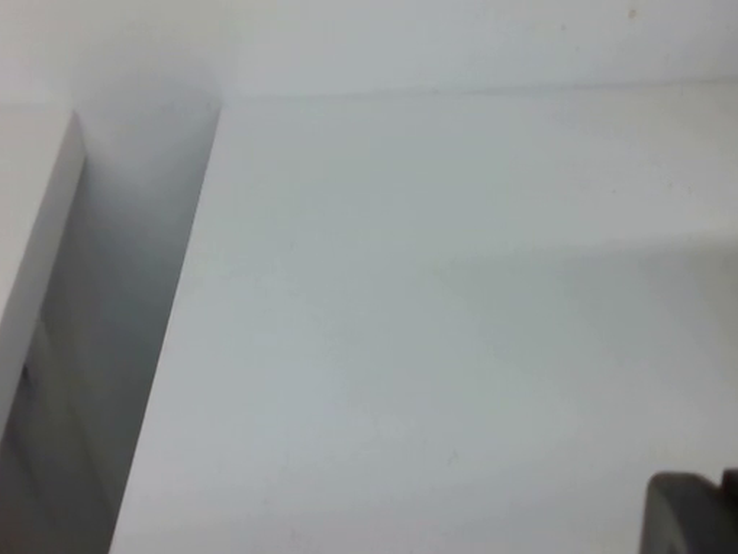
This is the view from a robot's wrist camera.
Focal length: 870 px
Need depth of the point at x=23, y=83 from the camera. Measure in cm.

54

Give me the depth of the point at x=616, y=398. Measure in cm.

36

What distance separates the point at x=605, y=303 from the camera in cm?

41

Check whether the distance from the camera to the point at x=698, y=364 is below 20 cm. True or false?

false

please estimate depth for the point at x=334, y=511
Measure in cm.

31

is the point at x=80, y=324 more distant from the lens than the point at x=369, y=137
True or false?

true

